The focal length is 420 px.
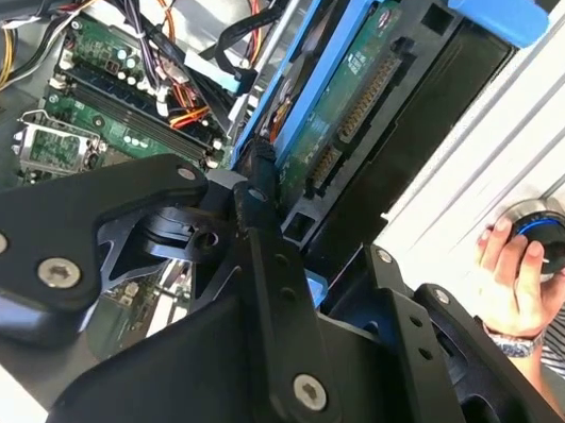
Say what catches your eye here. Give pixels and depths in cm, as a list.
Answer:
- ribbed tabletop [481,158]: 42.6 cm

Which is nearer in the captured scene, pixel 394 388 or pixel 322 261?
pixel 394 388

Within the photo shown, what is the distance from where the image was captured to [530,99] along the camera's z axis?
39.5 centimetres

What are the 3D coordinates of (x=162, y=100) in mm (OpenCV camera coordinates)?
(-90, -84, 314)

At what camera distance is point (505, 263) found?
42.6 cm

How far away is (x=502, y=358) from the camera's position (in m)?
0.103

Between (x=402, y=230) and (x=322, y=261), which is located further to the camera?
(x=402, y=230)

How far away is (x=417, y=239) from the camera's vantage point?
1.565 ft

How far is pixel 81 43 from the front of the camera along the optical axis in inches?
13.79

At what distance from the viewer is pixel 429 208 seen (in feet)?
1.497

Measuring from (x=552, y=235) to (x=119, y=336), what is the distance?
445 millimetres

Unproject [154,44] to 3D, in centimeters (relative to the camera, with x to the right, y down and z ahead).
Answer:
(-9.5, -12.5, 30.9)

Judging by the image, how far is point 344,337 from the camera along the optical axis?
0.088 meters

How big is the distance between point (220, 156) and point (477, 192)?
0.268 metres

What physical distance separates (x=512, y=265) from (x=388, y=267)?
36.5 centimetres

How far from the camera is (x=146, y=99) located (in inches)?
14.11

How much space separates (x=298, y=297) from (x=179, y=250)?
0.129 feet

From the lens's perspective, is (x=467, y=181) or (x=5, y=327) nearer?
(x=5, y=327)
